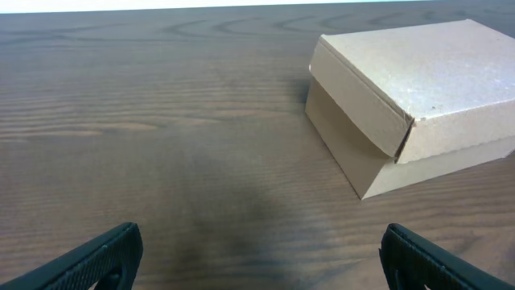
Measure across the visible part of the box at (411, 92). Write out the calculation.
Physical size: about 15.8 cm
Edge pixels: (405, 27), (421, 180)
Size in pixels = sqrt((421 - 405)^2 + (180 - 27)^2) = 154 px
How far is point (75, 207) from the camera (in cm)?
23.2
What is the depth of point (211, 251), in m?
0.212
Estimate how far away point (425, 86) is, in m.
0.195
